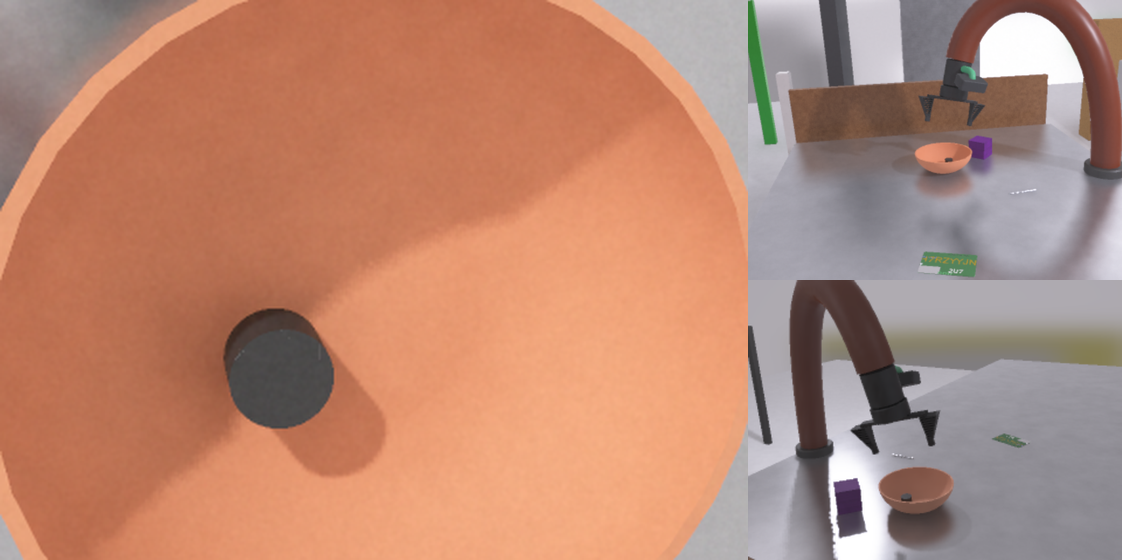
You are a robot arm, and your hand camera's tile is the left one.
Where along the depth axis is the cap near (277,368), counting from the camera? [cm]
~19.3 cm.
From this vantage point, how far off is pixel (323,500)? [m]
~0.215 m.
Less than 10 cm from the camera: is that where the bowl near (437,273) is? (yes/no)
No.
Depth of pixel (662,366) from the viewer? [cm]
~20.4 cm.
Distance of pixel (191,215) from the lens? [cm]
~19.6 cm.
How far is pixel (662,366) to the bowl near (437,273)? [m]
~0.048 m.
